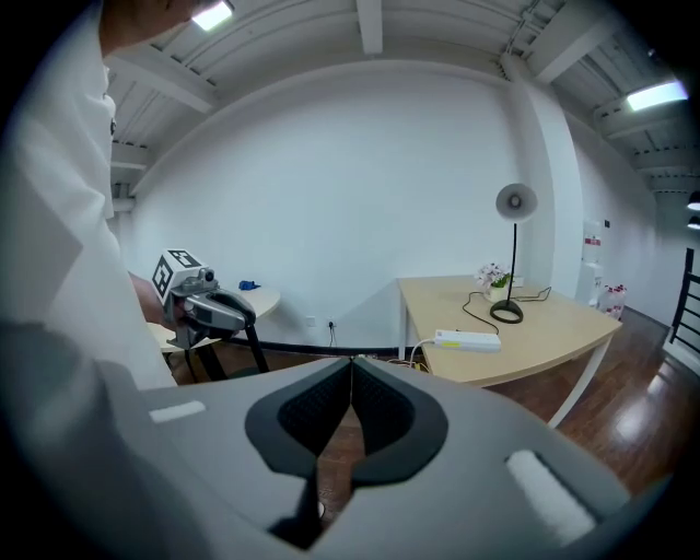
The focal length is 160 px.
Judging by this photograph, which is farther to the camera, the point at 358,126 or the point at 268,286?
the point at 268,286

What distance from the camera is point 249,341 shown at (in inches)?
43.96

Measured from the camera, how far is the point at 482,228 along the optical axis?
1025 millimetres

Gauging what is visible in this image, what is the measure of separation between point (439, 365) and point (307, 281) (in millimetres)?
1147

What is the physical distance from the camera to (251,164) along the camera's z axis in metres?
1.139

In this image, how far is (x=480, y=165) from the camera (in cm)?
91.0

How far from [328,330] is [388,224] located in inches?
40.17

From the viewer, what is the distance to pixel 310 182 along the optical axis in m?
1.130

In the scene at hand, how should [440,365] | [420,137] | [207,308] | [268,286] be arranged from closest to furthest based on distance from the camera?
[207,308] → [440,365] → [420,137] → [268,286]

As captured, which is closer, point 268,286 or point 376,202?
point 376,202

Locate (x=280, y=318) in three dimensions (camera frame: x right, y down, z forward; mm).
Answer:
(-669, 383, 1473)

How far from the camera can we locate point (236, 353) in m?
1.518

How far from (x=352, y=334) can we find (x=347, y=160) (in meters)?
1.398

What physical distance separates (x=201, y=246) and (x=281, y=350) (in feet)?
4.662

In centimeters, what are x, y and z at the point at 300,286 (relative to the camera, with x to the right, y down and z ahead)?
(-42.8, 6.4, 135.4)

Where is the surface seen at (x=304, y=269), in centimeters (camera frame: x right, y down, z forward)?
(-37.8, -7.1, 131.0)

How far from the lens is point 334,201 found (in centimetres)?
114.6

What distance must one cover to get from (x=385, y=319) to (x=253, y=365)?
4.393 feet

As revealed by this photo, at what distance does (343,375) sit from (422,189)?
4.195ft

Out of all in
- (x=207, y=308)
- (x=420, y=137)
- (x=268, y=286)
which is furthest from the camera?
(x=268, y=286)

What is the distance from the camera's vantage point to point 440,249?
1.122 metres

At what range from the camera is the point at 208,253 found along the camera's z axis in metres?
1.418
